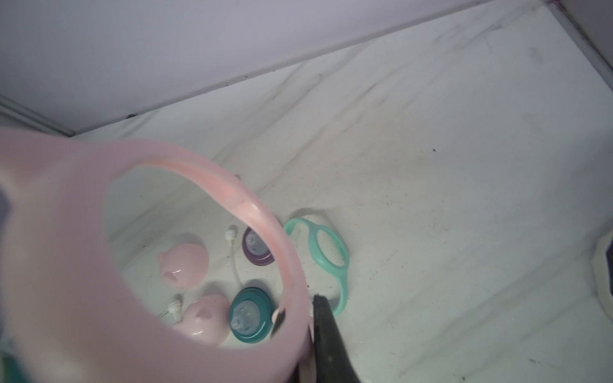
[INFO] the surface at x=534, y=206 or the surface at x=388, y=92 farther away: the surface at x=388, y=92
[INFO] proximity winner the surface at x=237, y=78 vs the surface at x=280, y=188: the surface at x=280, y=188
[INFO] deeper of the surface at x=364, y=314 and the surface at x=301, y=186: the surface at x=301, y=186
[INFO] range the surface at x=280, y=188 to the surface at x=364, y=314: 22.0 cm
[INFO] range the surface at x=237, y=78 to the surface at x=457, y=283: 56.4 cm
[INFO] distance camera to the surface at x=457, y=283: 27.4 cm
